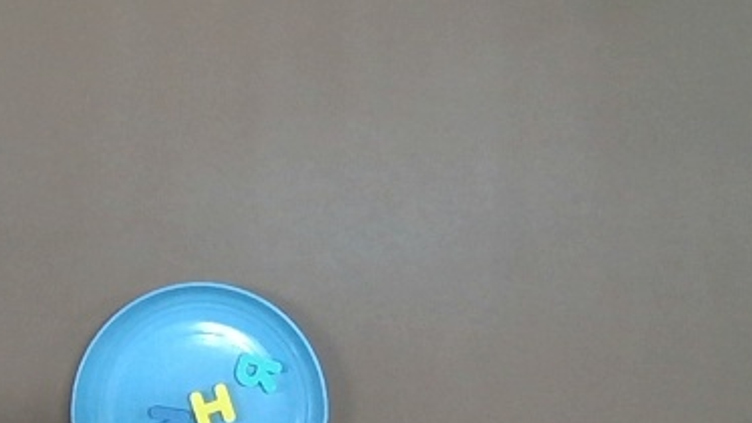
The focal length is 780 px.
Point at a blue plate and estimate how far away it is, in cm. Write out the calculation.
Position in the image: (198, 399)
Edges: (71, 411), (327, 411)
Size in the image = 327 - 71 = 256 px
Physical size ≈ 19.8 cm
Distance = focal length · physical size / size in the image = 780 · 19.8 / 256 = 60.3 cm
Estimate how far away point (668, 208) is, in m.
0.648
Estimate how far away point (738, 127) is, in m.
0.653
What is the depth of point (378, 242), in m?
0.638
